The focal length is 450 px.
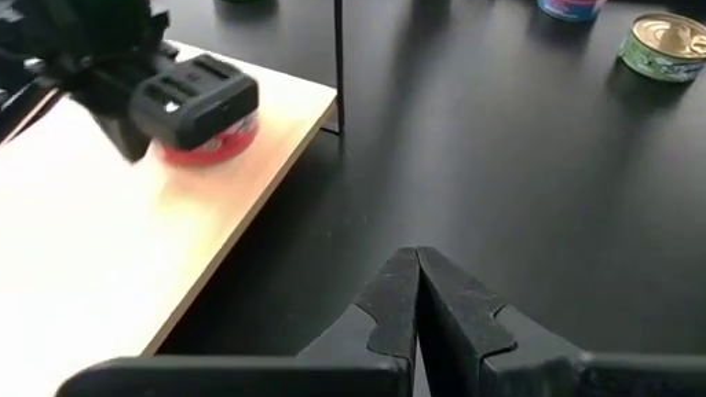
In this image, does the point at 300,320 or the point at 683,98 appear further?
the point at 683,98

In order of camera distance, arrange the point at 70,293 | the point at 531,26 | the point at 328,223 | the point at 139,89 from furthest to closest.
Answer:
the point at 531,26, the point at 328,223, the point at 70,293, the point at 139,89

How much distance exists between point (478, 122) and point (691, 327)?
9.13 inches

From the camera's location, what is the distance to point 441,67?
0.470 meters

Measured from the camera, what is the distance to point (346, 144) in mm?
400

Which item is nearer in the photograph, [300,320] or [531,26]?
[300,320]

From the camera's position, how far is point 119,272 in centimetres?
27.9

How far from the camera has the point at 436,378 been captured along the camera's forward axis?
3.30 inches

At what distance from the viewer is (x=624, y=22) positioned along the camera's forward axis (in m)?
0.521

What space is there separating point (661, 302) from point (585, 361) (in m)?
0.332

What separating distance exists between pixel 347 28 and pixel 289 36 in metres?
0.068

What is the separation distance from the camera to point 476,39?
503 mm

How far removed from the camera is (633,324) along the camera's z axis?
288mm

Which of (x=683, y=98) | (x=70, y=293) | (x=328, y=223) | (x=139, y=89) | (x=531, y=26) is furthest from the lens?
(x=531, y=26)

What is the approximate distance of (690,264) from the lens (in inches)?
12.41

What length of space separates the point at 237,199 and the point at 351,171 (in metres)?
0.108

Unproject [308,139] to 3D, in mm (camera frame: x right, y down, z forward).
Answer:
(-34, -47, 354)

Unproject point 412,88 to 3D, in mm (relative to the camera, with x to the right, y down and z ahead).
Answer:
(61, -112, 449)

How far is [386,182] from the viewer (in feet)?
1.221

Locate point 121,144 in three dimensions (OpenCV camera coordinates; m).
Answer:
(-0.150, -0.035, 0.298)

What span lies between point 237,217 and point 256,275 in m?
0.047

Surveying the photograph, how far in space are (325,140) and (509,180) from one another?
0.542ft
